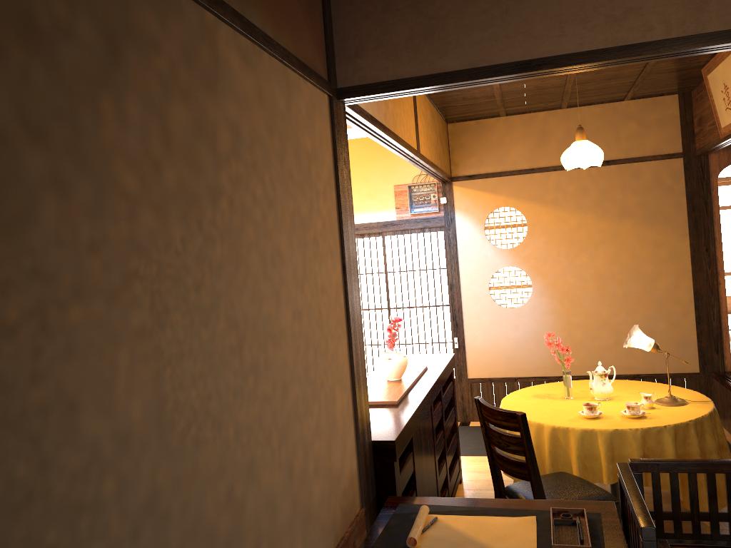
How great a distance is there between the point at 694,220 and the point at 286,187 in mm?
5028

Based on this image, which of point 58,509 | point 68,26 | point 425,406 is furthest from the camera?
point 425,406

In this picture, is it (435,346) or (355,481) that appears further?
(435,346)

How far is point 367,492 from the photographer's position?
2.65 meters

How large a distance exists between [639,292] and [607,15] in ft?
13.7

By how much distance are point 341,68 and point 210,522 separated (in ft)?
6.12

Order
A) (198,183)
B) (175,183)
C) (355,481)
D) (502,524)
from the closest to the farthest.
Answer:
(175,183) → (198,183) → (502,524) → (355,481)

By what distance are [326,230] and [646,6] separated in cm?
145

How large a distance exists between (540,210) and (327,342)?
4.36 m

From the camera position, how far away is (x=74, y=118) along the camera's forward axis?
1.11 meters

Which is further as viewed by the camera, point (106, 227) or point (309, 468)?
point (309, 468)

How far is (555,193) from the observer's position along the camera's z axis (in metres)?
6.17

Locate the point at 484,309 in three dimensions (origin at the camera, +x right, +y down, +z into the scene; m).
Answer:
(1.20, 0.54, 6.37)

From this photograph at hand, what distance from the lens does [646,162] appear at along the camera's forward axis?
234 inches

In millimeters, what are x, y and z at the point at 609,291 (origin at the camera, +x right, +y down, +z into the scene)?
(2341, 343, 6058)

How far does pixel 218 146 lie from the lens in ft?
5.32

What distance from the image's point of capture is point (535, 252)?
6229mm

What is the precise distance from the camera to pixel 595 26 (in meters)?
2.40

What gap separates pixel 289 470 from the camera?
191cm

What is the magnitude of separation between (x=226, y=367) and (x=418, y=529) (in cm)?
107

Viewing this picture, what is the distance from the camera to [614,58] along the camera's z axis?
7.79 feet

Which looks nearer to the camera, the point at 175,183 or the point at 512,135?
the point at 175,183

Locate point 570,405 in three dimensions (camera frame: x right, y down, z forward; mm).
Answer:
(1338, 978, 4125)
